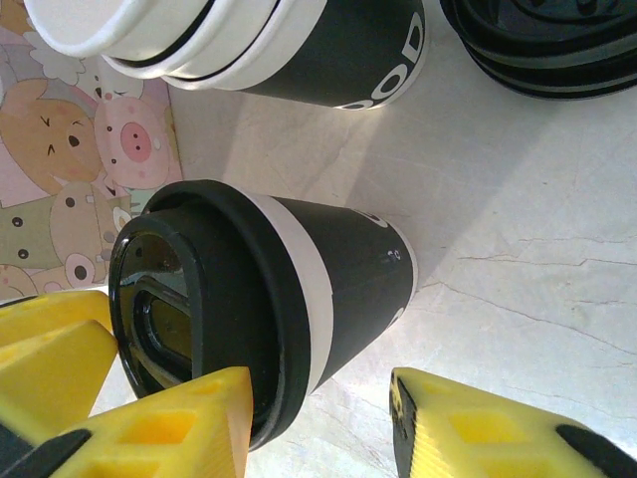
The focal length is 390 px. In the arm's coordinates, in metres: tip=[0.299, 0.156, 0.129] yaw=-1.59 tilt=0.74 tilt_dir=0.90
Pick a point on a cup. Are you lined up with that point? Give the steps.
Cup: pixel (328, 279)
Spot straight below the gripper: (462, 304)
Gap right in the picture ≈ -0.016 m
Gap up in the picture ≈ 0.022 m
Picture right, in the arm's axes = (cos(yaw), sin(yaw)) = (cos(-1.59), sin(-1.59)) = (-0.019, -1.000)
Picture up, in the arm's axes = (-sin(yaw), cos(yaw)) = (1.000, -0.019)
Move = gap right * picture right + gap up * picture up = -0.016 * (-0.019, -1.000) + 0.022 * (1.000, -0.019) = (0.022, 0.016) m
Goal = tip + move = (0.299, 0.156) + (0.022, 0.016) = (0.321, 0.172) m
Length of the move = sqrt(0.022^2 + 0.016^2) = 0.027 m
Lined up (within 0.02 m)? 0.027 >= 0.02, so no
